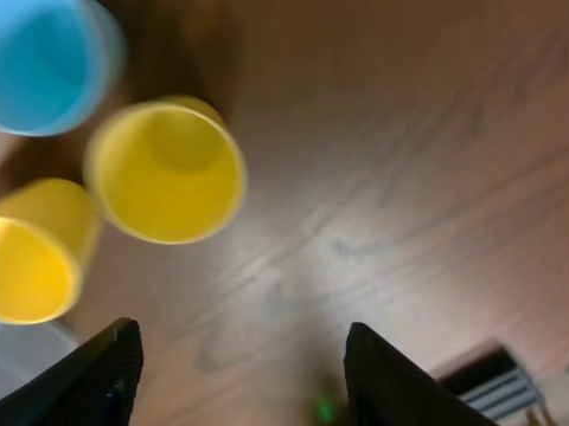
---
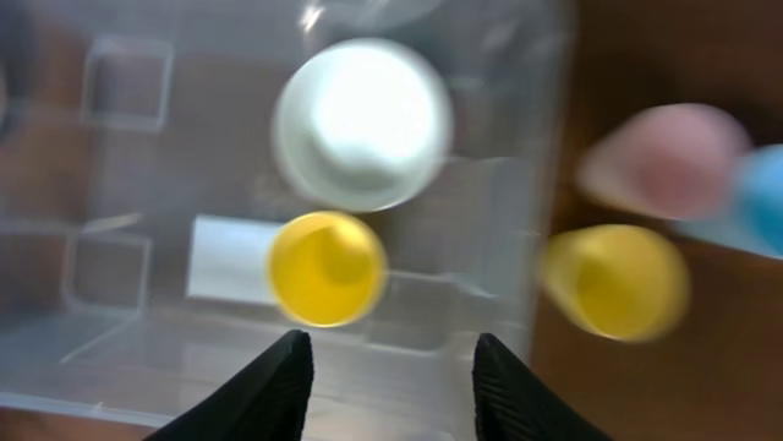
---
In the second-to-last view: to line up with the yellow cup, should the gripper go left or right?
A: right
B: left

B

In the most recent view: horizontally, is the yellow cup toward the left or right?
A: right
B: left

A

